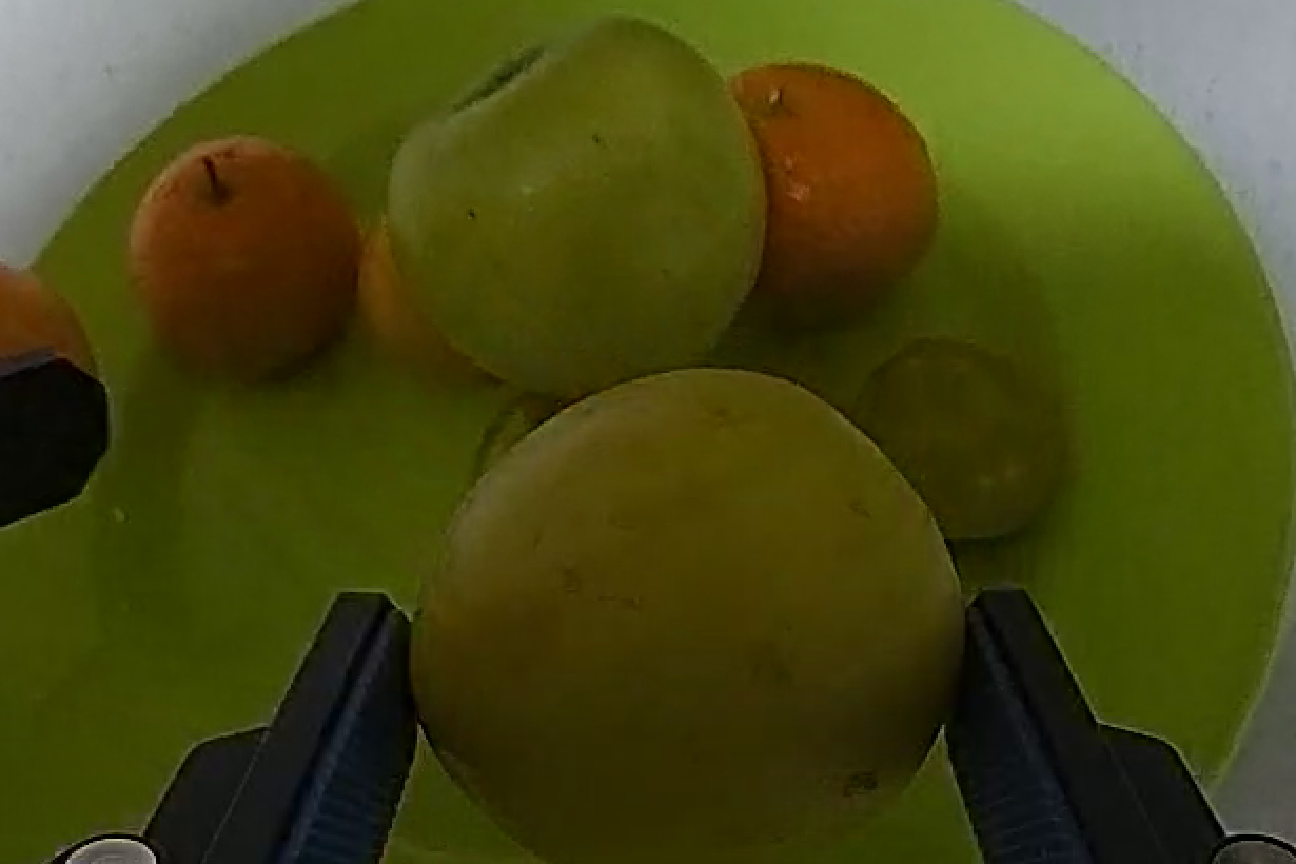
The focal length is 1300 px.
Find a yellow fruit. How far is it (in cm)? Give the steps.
Pixel: (972, 433)
Endpoints: (906, 346), (1040, 514)
Size in the image = sqrt((1040 - 906)^2 + (514 - 346)^2) = 215 px
True size: about 2.9 cm
Distance = focal length * true size / size in the image = 1300 * 2.9 / 215 = 17.5 cm
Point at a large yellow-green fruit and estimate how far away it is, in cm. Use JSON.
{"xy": [690, 622], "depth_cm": 10.1}
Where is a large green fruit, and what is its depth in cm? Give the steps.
Pixel: (584, 213)
Endpoints: (419, 300), (751, 140)
Size in the image = sqrt((751 - 419)^2 + (300 - 140)^2) = 369 px
True size: about 4.8 cm
Distance = focal length * true size / size in the image = 1300 * 4.8 / 369 = 16.9 cm
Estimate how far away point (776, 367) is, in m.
0.205
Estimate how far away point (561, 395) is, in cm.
17.1
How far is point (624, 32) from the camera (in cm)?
16.3
